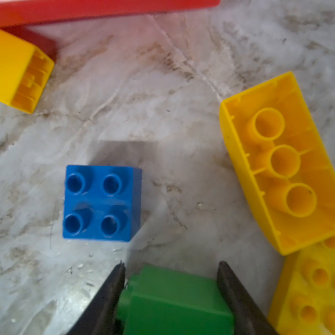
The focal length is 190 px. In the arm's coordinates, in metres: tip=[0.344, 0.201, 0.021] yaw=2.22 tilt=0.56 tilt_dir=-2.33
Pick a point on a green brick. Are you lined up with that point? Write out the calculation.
Green brick: at (173, 302)
Going straight down, the gripper lands at: (169, 272)
Error right in the picture ≈ 0.005 m
Error up in the picture ≈ 0.000 m
Picture right, in the arm's axes = (cos(yaw), sin(yaw)) = (cos(2.22), sin(2.22)) = (-0.605, 0.797)
Picture up, in the arm's axes = (-sin(yaw), cos(yaw)) = (-0.797, -0.605)
Move = error right · picture right + error up · picture up = 0.005 · (-0.605, 0.797) + 0.000 · (-0.797, -0.605) = (-0.003, 0.004) m
Goal = tip + move = (0.344, 0.201) + (-0.003, 0.004) = (0.341, 0.205) m
Distance to move = √((-0.003)² + 0.004²) = 0.005 m
Lined up (within 0.02 m)? 0.005 < 0.02, so yes
